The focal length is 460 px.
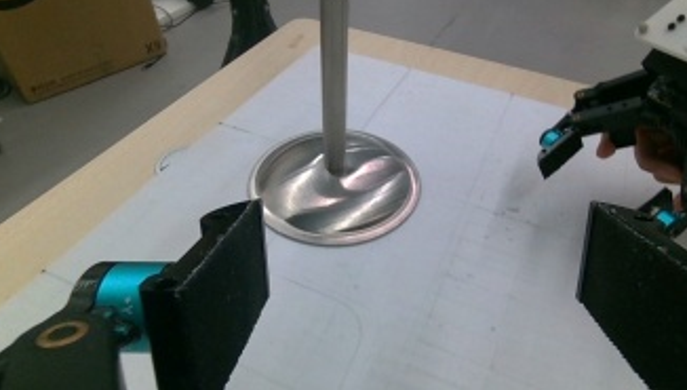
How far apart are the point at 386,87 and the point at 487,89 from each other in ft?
0.386

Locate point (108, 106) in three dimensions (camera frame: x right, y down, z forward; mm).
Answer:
(-776, -293, 1588)

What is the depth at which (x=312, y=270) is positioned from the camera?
0.335m

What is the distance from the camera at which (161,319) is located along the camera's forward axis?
0.071 metres

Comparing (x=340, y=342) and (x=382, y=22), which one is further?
(x=382, y=22)

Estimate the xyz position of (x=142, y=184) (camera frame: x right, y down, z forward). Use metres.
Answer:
(-0.181, -0.009, 0.430)

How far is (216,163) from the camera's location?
0.422m

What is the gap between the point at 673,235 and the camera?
0.873ft

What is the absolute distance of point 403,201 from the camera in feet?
1.256

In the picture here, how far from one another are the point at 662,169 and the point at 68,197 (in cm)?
48.7

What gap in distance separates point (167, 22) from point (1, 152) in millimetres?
879

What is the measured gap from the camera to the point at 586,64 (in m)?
1.849

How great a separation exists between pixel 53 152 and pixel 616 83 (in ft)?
4.948

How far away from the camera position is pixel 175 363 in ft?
0.239

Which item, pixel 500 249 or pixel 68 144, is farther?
pixel 68 144

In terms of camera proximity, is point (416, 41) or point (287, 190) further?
point (416, 41)

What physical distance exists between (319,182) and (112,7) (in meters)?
1.563

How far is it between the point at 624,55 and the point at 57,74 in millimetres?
2205

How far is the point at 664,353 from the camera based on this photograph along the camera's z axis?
2.85 inches

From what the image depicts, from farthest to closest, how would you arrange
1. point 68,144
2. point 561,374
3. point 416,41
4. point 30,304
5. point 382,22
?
point 382,22 > point 416,41 > point 68,144 > point 30,304 > point 561,374

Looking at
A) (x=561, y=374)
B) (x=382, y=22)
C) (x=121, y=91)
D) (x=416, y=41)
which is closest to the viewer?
(x=561, y=374)

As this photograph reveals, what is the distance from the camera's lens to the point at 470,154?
0.434 meters

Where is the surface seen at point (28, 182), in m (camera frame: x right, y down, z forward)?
(-0.854, -0.033, 1.311)
